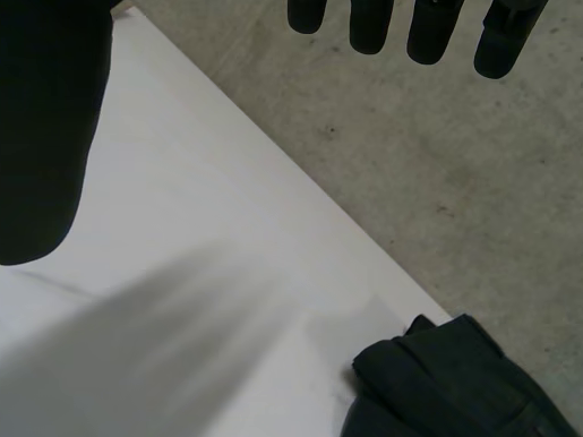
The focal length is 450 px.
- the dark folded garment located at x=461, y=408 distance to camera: 34.0 cm
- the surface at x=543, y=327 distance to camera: 65.1 cm
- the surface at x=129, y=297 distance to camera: 26.5 cm
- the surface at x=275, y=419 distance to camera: 27.5 cm
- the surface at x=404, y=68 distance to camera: 63.4 cm
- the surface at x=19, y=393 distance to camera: 18.6 cm
